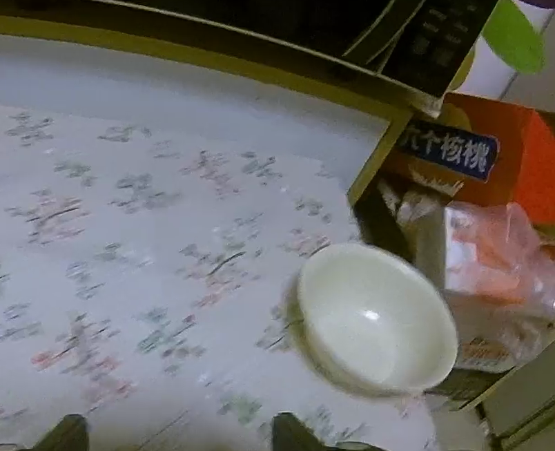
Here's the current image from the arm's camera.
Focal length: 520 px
depth from camera for the surface at column 504, row 210
[1] 467 mm [2] 1148 mm [3] 733 mm
=> [1] 467 mm
What's the depth of the surface at column 101, row 244 in this frame?
[1] 2233 mm [2] 602 mm [3] 1159 mm [4] 313 mm
=> [4] 313 mm
What depth would a depth sensor at the camera report for the surface at column 388, row 230?
[1] 1457 mm [2] 680 mm
=> [2] 680 mm
Any idea how far the surface at column 134, row 414 is from the surface at column 426, row 382?
[1] 45 mm [2] 88 mm [3] 335 mm [4] 172 mm
=> [4] 172 mm
How far does the surface at column 517, row 322 lie from the point of view of this shot?
[1] 154 mm [2] 970 mm [3] 284 mm [4] 525 mm
=> [4] 525 mm
the camera and the surface at column 134, row 414 less than 500 mm apart?
[1] Yes [2] No
=> [1] Yes
Give me the range from the camera to the surface at column 448, row 70.
[1] 254 mm [2] 428 mm
=> [2] 428 mm
